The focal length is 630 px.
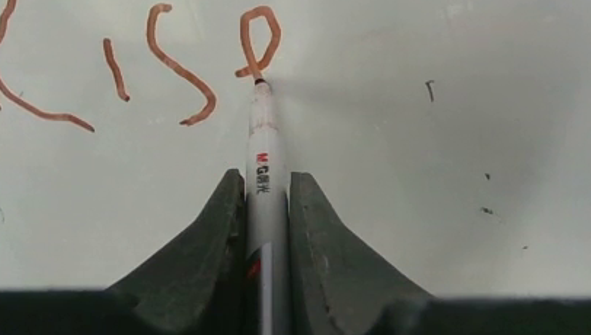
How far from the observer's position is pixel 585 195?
203 millimetres

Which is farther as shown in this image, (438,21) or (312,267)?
(438,21)

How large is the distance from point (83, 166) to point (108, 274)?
0.051 m

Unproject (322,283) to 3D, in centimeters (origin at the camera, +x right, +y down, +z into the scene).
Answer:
(0.3, 1.5, 8.5)

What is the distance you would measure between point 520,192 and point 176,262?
144 mm

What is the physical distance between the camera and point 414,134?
0.199 meters

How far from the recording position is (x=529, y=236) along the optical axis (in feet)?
0.704

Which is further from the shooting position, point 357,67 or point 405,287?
point 357,67

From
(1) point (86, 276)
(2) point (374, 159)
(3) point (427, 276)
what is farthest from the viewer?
(1) point (86, 276)

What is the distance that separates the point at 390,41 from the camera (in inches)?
7.18

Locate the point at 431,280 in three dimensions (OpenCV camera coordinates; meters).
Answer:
(0.048, 0.040, 0.232)

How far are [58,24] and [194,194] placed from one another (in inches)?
2.87

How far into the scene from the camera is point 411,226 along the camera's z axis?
0.720 feet

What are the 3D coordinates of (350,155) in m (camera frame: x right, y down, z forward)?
(0.018, -0.004, 0.206)

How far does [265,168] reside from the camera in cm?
14.7

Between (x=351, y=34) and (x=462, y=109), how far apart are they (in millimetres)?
41

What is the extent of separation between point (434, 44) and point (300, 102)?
44mm

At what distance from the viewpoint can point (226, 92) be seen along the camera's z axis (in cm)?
19.7

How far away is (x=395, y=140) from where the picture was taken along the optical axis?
0.201 meters

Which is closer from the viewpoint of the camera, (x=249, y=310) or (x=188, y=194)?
(x=249, y=310)

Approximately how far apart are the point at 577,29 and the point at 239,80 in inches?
3.88

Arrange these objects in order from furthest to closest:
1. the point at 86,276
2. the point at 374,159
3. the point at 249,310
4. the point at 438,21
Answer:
the point at 86,276 > the point at 374,159 > the point at 438,21 > the point at 249,310

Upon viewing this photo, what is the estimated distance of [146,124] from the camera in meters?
0.208
